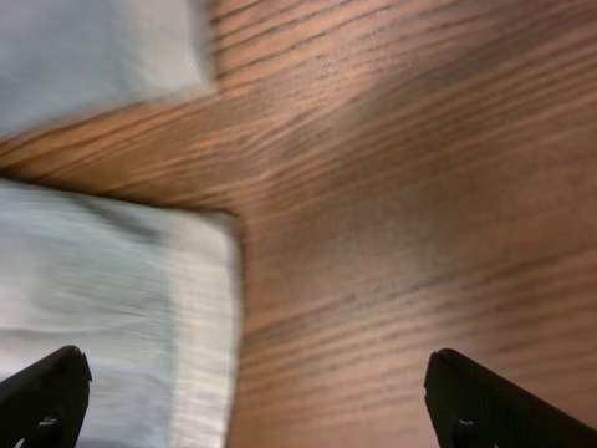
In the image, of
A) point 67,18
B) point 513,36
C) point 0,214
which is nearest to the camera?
point 513,36

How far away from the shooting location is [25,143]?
0.210 metres

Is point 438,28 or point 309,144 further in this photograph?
point 309,144

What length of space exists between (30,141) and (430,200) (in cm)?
21.1

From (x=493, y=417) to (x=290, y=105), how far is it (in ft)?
0.467

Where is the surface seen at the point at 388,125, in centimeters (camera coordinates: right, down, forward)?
(3.8, -4.2, 17.6)

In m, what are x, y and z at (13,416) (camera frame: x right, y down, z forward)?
(-0.048, 0.032, 0.062)

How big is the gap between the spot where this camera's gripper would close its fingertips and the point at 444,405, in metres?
0.042

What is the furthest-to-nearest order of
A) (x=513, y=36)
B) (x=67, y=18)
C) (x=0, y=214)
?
(x=0, y=214) → (x=67, y=18) → (x=513, y=36)

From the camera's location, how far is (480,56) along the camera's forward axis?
163 millimetres

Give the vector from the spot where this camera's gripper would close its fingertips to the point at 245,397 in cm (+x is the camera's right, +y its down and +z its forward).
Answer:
(-2.2, 7.0, 14.6)

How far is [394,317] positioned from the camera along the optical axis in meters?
0.206

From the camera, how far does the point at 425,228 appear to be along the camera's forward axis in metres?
0.189

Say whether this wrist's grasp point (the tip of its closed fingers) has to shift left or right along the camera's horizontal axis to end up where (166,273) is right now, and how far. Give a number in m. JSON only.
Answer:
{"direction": "left", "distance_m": 0.064}

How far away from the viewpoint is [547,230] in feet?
0.591

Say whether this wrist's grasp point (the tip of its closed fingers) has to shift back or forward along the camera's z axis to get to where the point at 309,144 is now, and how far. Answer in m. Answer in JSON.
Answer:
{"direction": "forward", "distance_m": 0.090}

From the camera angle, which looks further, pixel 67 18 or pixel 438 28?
pixel 67 18

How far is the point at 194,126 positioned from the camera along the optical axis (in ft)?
0.625

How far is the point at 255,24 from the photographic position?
0.562 feet

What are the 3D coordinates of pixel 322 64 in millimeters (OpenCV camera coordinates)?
(10, -68, 172)

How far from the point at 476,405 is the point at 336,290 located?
129 mm

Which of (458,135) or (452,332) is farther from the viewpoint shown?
(452,332)

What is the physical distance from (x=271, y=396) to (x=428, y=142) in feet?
0.537

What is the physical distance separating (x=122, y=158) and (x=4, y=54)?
0.273ft

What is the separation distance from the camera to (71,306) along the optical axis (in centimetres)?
24.2

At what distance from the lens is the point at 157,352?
24.1cm
